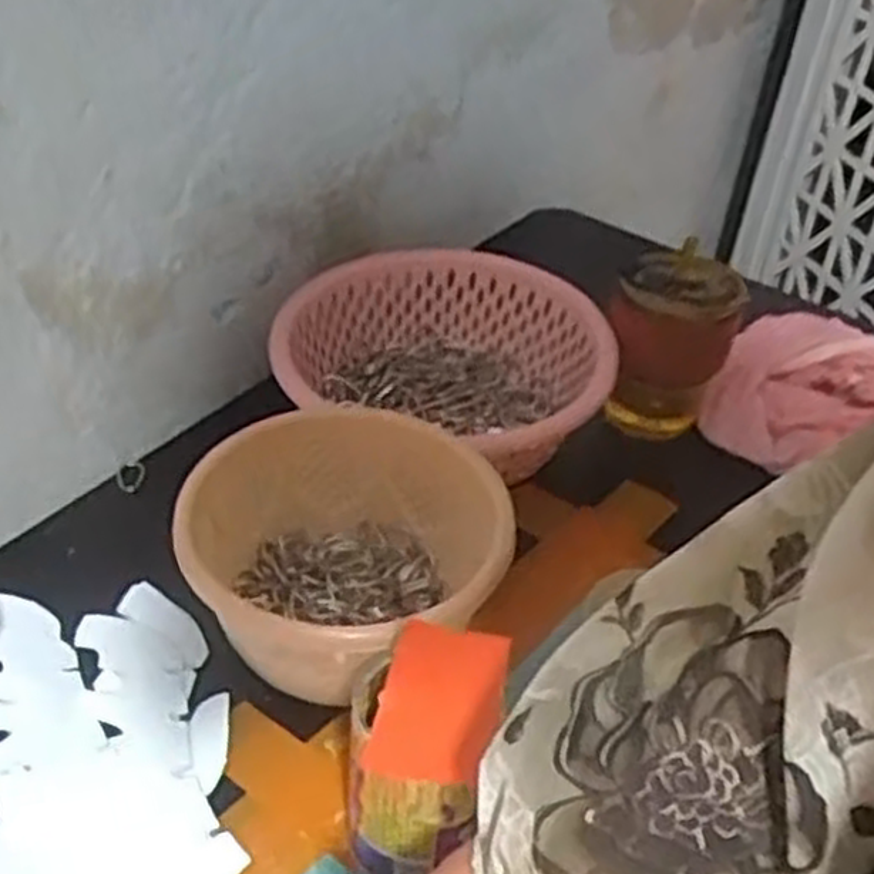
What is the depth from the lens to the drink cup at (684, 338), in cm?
74.5
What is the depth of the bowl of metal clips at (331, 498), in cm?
59.4
